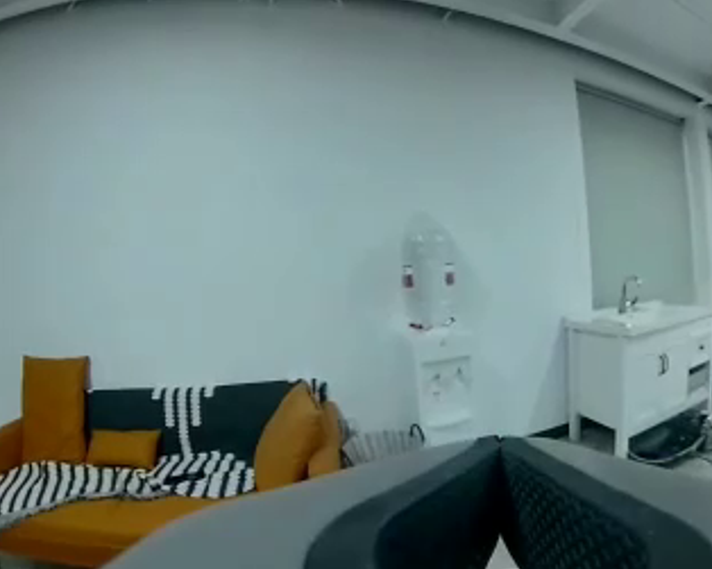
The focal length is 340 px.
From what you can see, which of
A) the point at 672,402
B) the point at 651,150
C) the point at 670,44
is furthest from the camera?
the point at 651,150

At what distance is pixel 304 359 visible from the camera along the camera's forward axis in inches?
70.71

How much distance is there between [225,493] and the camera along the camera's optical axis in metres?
1.253

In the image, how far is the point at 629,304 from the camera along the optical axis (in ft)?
5.984

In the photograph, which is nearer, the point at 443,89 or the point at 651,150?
the point at 443,89

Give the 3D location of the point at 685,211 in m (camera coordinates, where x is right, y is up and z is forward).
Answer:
(2.930, 0.689, 2.095)

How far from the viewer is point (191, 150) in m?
1.751

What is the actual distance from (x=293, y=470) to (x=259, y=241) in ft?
3.480

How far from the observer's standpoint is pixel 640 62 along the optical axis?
1671mm

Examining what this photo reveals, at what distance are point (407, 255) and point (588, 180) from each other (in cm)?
154.4

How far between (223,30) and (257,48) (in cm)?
24.5

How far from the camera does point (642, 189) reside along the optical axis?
203.7 cm

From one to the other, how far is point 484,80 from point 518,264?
3.895ft

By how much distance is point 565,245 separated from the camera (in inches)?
73.50

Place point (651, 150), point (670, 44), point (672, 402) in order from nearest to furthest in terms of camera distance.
point (672, 402), point (670, 44), point (651, 150)

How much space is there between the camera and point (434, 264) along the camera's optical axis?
5.208 feet

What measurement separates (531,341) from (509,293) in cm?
34.3

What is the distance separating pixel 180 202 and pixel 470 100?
1.674 m

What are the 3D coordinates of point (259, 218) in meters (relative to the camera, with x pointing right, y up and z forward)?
(-0.483, 0.317, 1.776)

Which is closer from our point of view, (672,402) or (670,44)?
(672,402)

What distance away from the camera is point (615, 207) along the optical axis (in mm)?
2003

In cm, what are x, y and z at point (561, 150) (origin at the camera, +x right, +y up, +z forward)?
(128.7, 90.9, 186.6)

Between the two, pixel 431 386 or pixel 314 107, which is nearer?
pixel 431 386
